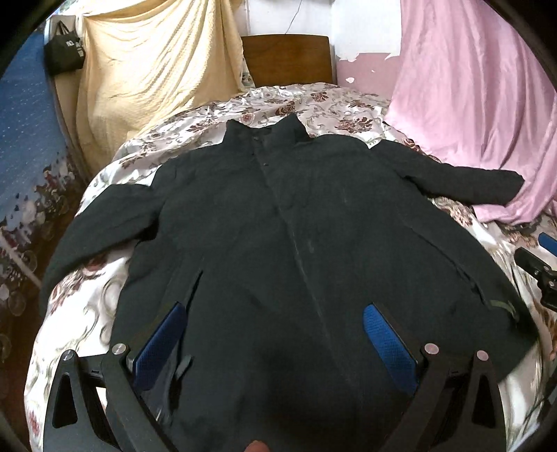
Prompt: Tell me the distance from the camera to the flowered bedspread near [340, 104].
A. 147.5 cm
B. 85.6 cm
C. 49.7 cm
Response: B.

Prompt: Please report the distance between the lens and the spot at pixel [165, 242].
A. 19.2 cm
B. 12.3 cm
C. 30.1 cm
Response: C.

Prompt: How long would a straight line from the spot at pixel [301, 151] to the flowered bedspread near [340, 104] be?
A. 65.1 cm
B. 39.6 cm
Response: A.

Prompt: The spot at pixel [206, 88] is how far from the camera?
A. 99.3 cm
B. 47.0 cm
Response: A.

Prompt: If you measured straight from the spot at pixel [322, 112] to the spot at pixel [336, 156] with a ruler, what would you get?
A. 11.0 cm
B. 46.4 cm
C. 5.4 cm
D. 22.6 cm
Response: B.

Prompt: Say whether the spot at pixel [336, 156] sits closer to the lens than the spot at pixel [322, 112] does.
A. Yes
B. No
Response: A.

